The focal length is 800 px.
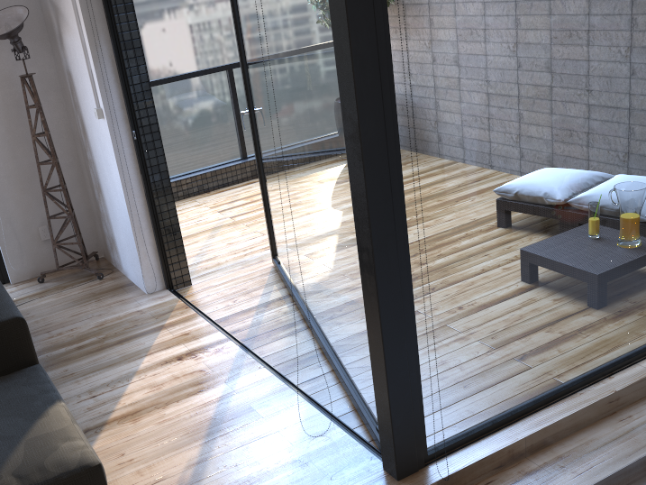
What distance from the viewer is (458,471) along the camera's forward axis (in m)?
3.03

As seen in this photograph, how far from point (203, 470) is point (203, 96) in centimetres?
462

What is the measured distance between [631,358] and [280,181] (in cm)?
200

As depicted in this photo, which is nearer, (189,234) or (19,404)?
(19,404)

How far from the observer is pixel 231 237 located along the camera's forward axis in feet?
19.8

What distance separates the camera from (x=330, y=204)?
3301 mm

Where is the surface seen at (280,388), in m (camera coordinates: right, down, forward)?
(-0.20, 0.69, 3.77)

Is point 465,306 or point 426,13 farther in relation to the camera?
point 465,306

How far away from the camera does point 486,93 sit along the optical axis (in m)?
2.83

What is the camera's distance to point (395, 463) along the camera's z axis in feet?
9.79

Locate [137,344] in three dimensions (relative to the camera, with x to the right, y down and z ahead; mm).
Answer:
(-1040, 572, 4409)

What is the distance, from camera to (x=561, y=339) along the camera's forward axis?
11.0ft

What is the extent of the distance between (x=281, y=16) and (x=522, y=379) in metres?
1.84

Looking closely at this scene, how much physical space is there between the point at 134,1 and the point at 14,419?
4034 cm

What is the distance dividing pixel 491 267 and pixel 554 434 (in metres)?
0.79

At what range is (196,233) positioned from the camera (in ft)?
20.5

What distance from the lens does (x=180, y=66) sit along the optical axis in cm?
4181

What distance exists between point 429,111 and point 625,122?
972mm

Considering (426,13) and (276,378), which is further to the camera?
(276,378)

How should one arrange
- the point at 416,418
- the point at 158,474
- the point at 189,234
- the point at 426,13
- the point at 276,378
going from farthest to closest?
the point at 189,234 > the point at 276,378 > the point at 158,474 > the point at 416,418 > the point at 426,13

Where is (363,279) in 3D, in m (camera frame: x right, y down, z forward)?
(0.14, 0.13, 2.80)

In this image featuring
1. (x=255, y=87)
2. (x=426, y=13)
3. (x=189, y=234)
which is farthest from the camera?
(x=189, y=234)

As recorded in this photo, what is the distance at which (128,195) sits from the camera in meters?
4.88
